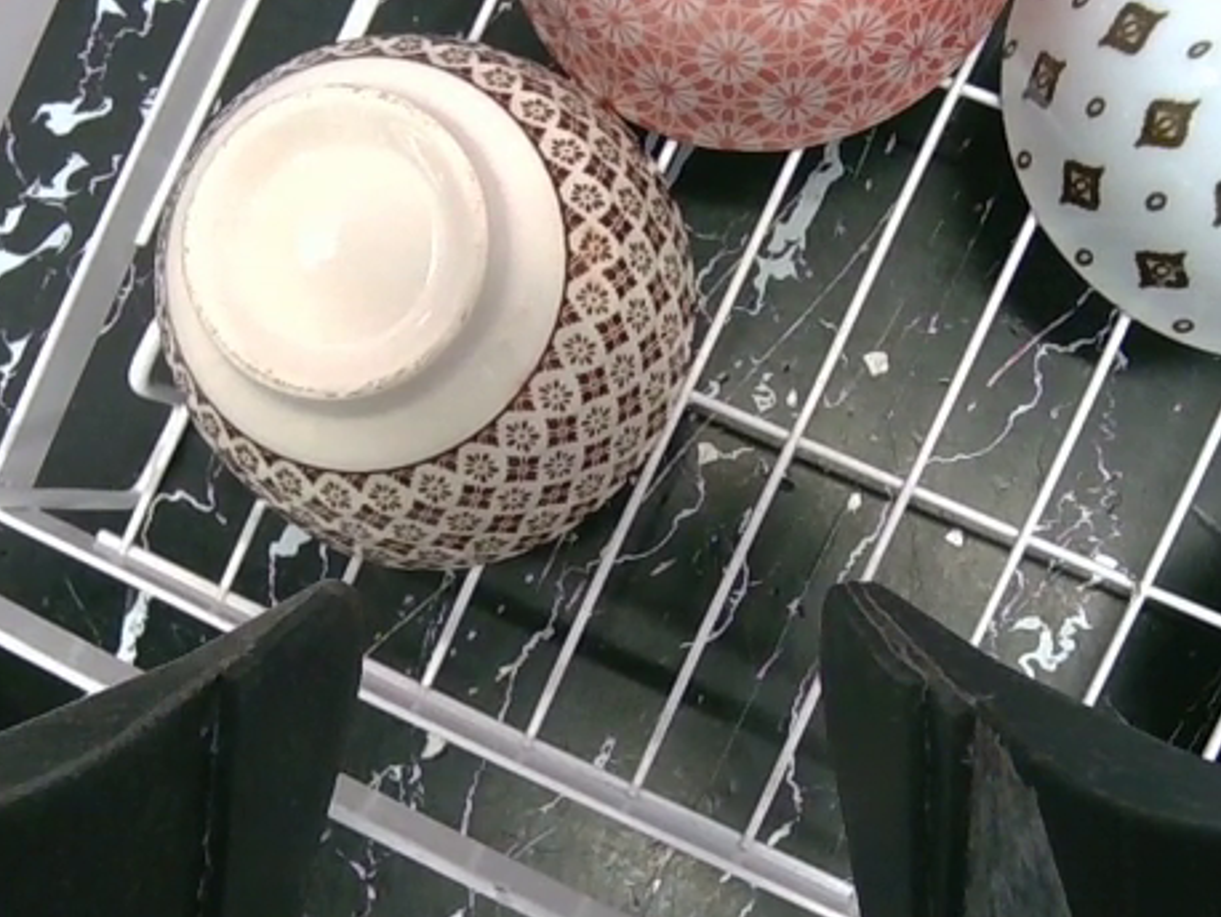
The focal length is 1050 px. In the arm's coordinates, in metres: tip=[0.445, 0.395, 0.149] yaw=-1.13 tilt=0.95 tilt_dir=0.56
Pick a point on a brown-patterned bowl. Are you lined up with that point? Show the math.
Brown-patterned bowl: pixel (427, 270)
Where the gripper would land if lowered straight down: (680, 576)
Offset right in the picture ≈ -0.030 m
Offset up in the picture ≈ 0.053 m
Picture right, in the arm's axes = (cos(yaw), sin(yaw)) = (cos(-1.13), sin(-1.13)) = (0.427, -0.904)
Picture up, in the arm's axes = (-sin(yaw), cos(yaw)) = (0.904, 0.427)
Move = offset right * picture right + offset up * picture up = -0.030 * (0.427, -0.904) + 0.053 * (0.904, 0.427) = (0.035, 0.050) m
Goal = tip + move = (0.445, 0.395) + (0.035, 0.050) = (0.480, 0.445) m
Distance to move = sqrt(0.035^2 + 0.050^2) = 0.061 m
Lined up (within 0.02 m)? 0.061 >= 0.02, so no
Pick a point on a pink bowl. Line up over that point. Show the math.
Pink bowl: pixel (771, 33)
Where the gripper would land if lowered straight down: (680, 576)
Offset right in the picture ≈ 0.026 m
Offset up in the picture ≈ 0.103 m
Picture right, in the arm's axes = (cos(yaw), sin(yaw)) = (cos(-1.13), sin(-1.13)) = (0.427, -0.904)
Picture up, in the arm's axes = (-sin(yaw), cos(yaw)) = (0.904, 0.427)
Move = offset right * picture right + offset up * picture up = 0.026 * (0.427, -0.904) + 0.103 * (0.904, 0.427) = (0.104, 0.020) m
Goal = tip + move = (0.445, 0.395) + (0.104, 0.020) = (0.549, 0.415) m
Distance to move = sqrt(0.104^2 + 0.020^2) = 0.106 m
Lined up already (within 0.02 m)? 0.106 >= 0.02, so no
